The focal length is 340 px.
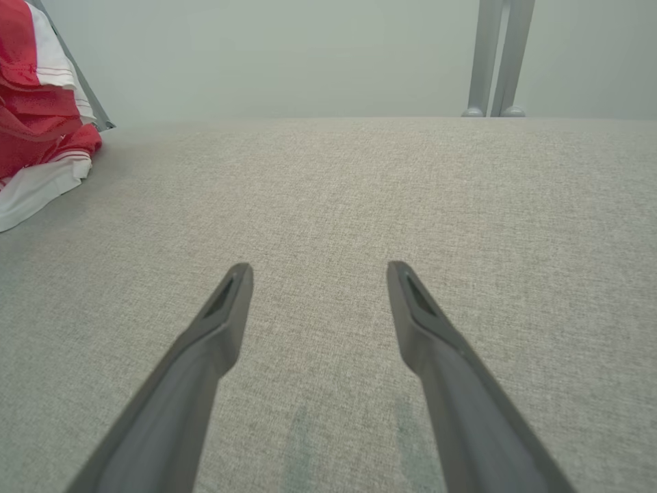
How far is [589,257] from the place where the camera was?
0.20 metres

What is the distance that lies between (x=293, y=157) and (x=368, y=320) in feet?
0.66

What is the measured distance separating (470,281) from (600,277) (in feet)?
0.22

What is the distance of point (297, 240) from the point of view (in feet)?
0.80

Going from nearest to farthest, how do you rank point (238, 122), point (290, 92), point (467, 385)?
point (467, 385)
point (238, 122)
point (290, 92)

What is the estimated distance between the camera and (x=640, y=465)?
132mm

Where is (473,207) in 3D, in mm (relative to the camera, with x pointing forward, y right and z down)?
(243, 102, -28)

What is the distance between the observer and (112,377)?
192 millimetres

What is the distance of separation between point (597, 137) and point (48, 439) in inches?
17.99

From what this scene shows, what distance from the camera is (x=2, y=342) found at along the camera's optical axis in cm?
22.6

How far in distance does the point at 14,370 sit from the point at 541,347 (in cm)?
32.1

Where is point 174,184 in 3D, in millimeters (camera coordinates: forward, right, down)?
(329, -154, -62)

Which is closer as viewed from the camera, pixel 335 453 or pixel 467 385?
pixel 467 385

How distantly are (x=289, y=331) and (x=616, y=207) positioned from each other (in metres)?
0.23

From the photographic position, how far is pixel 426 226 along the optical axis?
0.23 meters

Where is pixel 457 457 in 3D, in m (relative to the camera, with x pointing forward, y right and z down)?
(0.064, 0.024, 0.039)

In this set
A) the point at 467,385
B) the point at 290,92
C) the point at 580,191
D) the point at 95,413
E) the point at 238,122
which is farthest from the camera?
the point at 290,92

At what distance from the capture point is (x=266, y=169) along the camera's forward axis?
32.3 cm

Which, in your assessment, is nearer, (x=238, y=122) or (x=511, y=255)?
(x=511, y=255)

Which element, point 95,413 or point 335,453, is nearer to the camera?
point 335,453

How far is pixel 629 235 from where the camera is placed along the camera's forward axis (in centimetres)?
20.8

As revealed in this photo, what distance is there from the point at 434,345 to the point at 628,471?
0.408 ft

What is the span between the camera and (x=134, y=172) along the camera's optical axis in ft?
1.20
